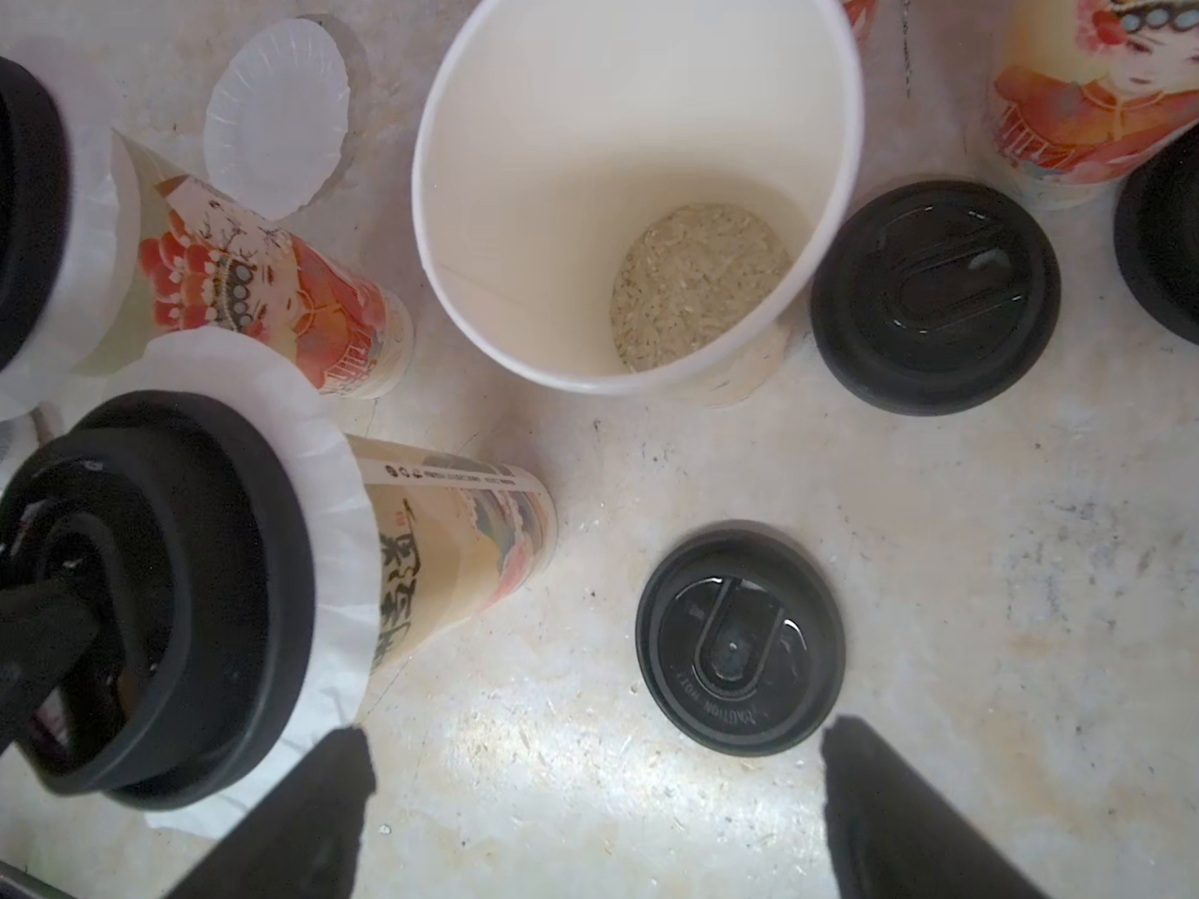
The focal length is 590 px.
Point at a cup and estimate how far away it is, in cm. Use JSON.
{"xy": [650, 75], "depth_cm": 14.8}
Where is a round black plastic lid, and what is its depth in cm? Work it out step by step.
Location: (737, 615)
Edge pixels: (661, 708), (820, 579)
Span in the image = √((820 - 661)² + (708 - 579)²) = 205 px
Actual span ≈ 8.6 cm
Distance from the camera = focal length · actual span / span in the image = 590 · 8.6 / 205 = 24.8 cm
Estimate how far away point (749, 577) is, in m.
0.246
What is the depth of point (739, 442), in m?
0.268
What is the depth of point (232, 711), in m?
0.123
